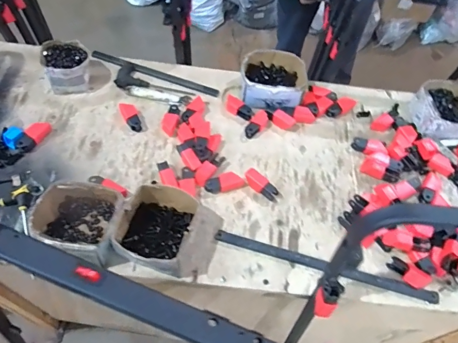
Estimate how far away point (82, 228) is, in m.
0.706
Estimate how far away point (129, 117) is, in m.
0.923
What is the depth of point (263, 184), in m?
0.841
